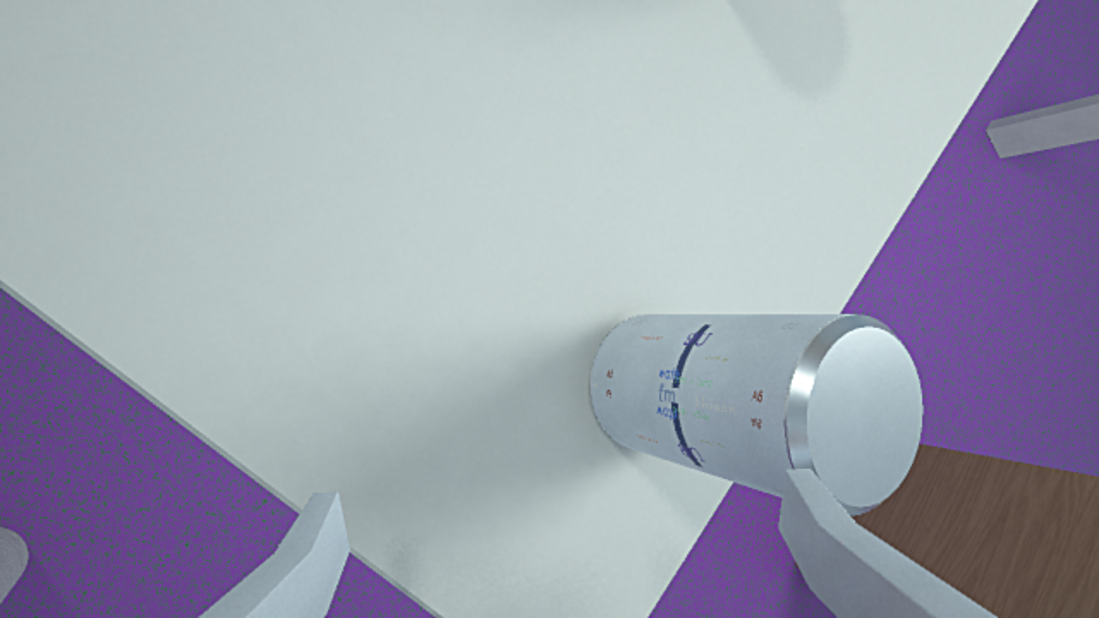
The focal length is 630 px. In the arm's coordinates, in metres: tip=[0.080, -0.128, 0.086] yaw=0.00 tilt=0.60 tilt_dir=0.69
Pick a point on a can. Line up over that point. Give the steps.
Can: at (765, 399)
Spot straight below the gripper: (417, 429)
Offset right in the picture ≈ 0.082 m
Offset up in the picture ≈ 0.015 m
Picture right, in the arm's axes = (cos(yaw), sin(yaw)) = (cos(0.00), sin(0.00)) = (1.000, 0.000)
Picture up, in the arm's axes = (-sin(yaw), cos(yaw)) = (0.000, 1.000)
Move = offset right * picture right + offset up * picture up = 0.082 * (1.000, 0.000) + 0.015 * (0.000, 1.000) = (0.082, 0.015) m
Target = tip + move = (0.080, -0.128) + (0.082, 0.015) = (0.162, -0.113) m
Length of the move = sqrt(0.082^2 + 0.015^2) = 0.083 m
Lined up before the move (within 0.02 m)? 0.083 >= 0.02, so no
